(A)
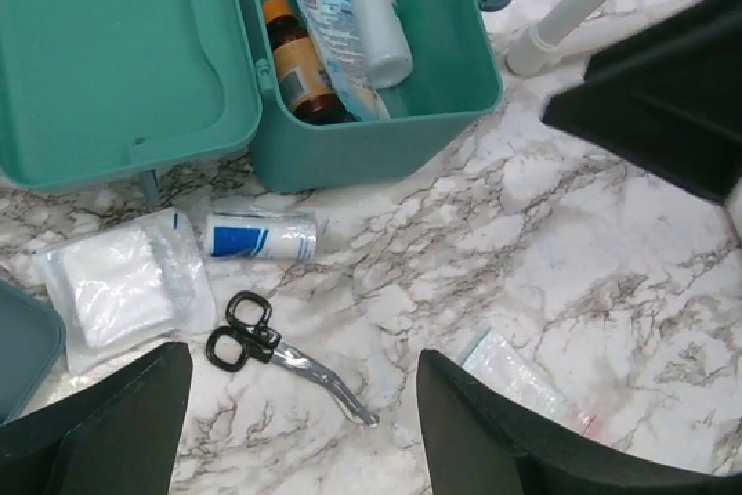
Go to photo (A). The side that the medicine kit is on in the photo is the left.
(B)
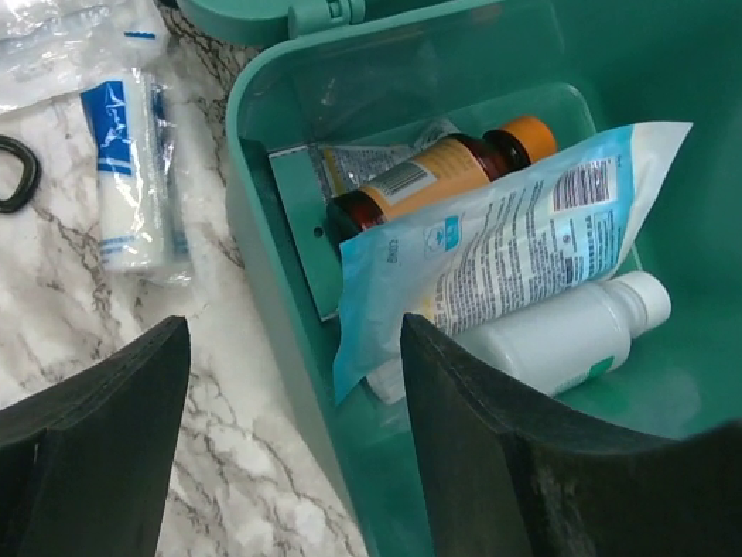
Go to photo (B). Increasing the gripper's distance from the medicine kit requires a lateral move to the left.
